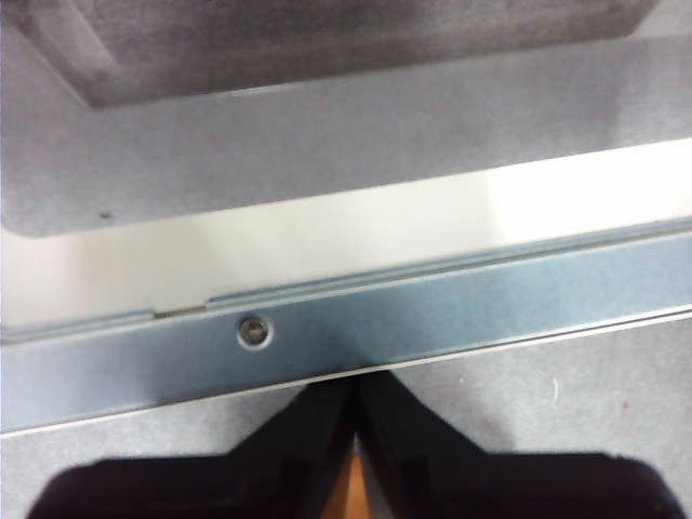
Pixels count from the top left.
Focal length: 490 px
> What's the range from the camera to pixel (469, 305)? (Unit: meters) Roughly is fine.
0.11 m
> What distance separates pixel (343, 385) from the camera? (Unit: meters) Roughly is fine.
0.10 m
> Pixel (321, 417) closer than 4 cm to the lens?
No
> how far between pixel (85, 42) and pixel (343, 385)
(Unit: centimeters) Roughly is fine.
14 cm
